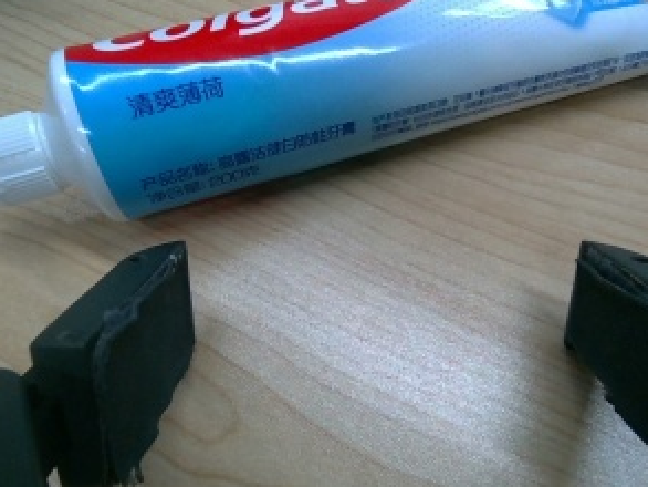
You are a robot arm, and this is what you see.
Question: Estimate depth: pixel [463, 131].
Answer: about 12.8 centimetres

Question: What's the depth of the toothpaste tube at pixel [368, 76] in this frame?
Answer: about 10.2 centimetres

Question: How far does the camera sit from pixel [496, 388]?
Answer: about 9.8 centimetres

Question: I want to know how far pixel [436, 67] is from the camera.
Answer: about 10.6 centimetres

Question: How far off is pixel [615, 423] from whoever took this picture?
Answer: about 9.4 centimetres

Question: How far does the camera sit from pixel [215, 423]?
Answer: about 9.7 centimetres

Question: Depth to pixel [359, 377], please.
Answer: about 10.0 centimetres

